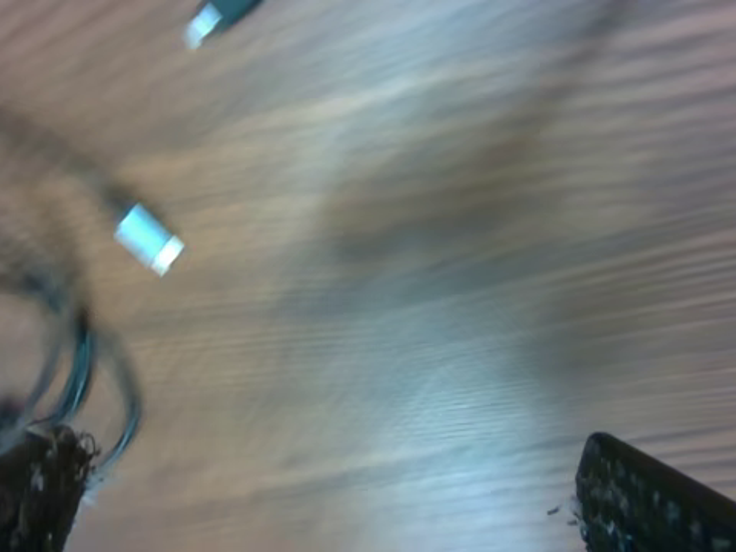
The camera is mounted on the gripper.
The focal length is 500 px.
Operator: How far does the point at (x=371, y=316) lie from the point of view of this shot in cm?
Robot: 21.9
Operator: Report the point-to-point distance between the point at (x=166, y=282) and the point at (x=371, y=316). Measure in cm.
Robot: 9.8
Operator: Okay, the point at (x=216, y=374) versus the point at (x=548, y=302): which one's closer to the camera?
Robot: point at (x=548, y=302)
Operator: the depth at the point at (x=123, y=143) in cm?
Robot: 21.0
